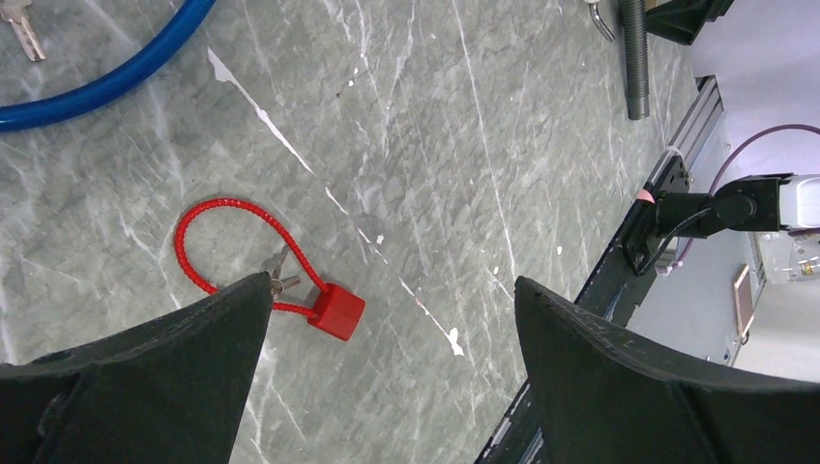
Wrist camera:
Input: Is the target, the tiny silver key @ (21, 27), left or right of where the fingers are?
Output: left
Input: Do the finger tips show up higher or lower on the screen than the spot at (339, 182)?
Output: lower
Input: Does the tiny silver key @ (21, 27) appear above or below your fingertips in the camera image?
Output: above
